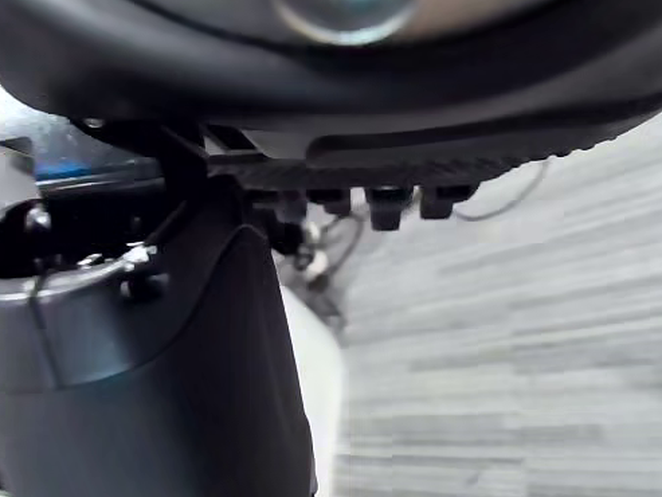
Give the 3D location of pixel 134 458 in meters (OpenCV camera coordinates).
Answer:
(-0.025, 0.027, 0.053)

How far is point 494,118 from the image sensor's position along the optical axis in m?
0.059

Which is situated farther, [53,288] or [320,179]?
[320,179]

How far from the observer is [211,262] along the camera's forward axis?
0.197ft

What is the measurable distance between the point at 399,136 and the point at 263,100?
0.023 meters

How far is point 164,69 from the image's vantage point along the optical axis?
0.151 ft

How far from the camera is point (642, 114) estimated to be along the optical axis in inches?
2.54

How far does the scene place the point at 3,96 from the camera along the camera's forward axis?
0.057 m

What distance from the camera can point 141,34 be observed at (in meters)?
0.044

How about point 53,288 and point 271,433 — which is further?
point 271,433

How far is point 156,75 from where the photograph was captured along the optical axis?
0.046 meters

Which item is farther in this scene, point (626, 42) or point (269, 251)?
point (269, 251)

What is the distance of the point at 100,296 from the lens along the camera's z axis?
4.6 cm

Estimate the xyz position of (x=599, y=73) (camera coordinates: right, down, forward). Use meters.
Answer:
(0.036, -0.023, 0.054)

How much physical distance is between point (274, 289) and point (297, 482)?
37 mm

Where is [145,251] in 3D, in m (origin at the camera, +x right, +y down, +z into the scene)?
(-0.023, 0.000, 0.049)

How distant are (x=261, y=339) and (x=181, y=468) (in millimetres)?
21

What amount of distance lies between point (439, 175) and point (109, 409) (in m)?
0.063

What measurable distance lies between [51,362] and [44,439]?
0.011m

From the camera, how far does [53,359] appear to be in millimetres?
47

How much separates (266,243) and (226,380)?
2.7 centimetres
